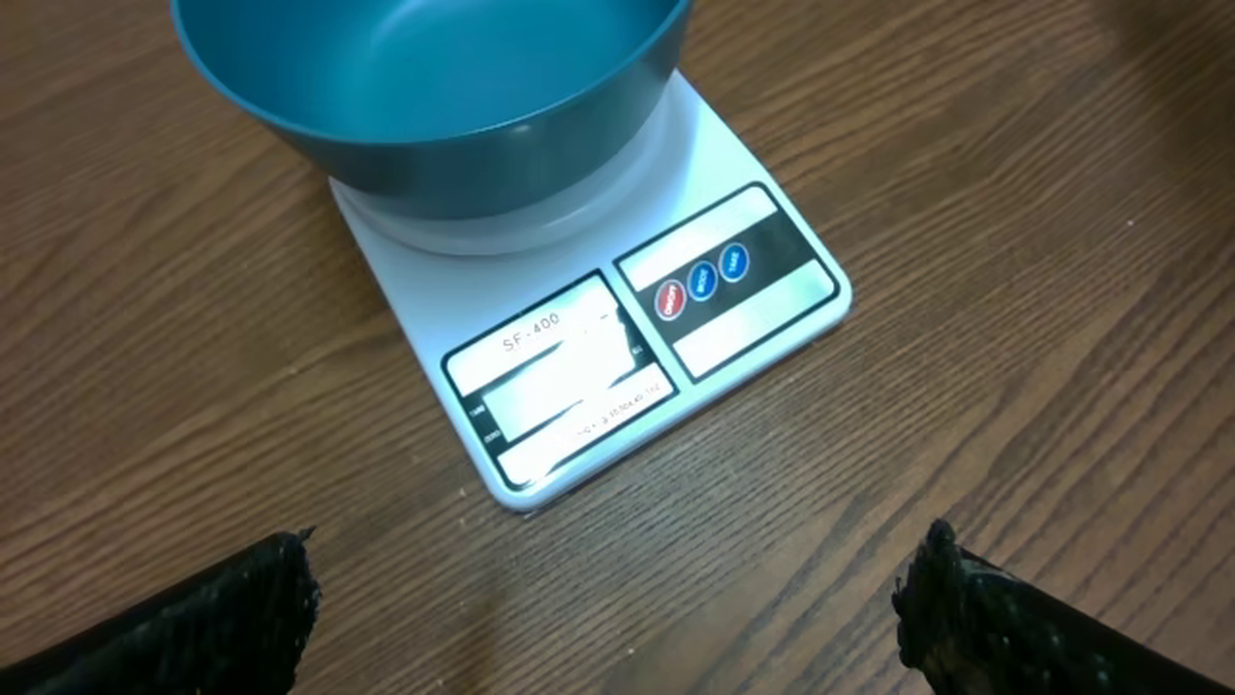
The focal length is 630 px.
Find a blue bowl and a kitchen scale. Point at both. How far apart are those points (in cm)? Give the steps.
Blue bowl: pixel (456, 103), depth: about 24.7 cm
Kitchen scale: pixel (599, 305), depth: about 23.0 cm
Gap in the image plane: about 9.9 cm
Depth gap = 24.7 - 23.0 = 1.7 cm
Straight-line distance = sqrt(gap in the image plane^2 + depth gap^2) = sqrt(9.9^2 + 1.7^2) = 10.0 cm
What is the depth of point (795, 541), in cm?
21.4
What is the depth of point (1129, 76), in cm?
28.2
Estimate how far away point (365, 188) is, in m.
0.19
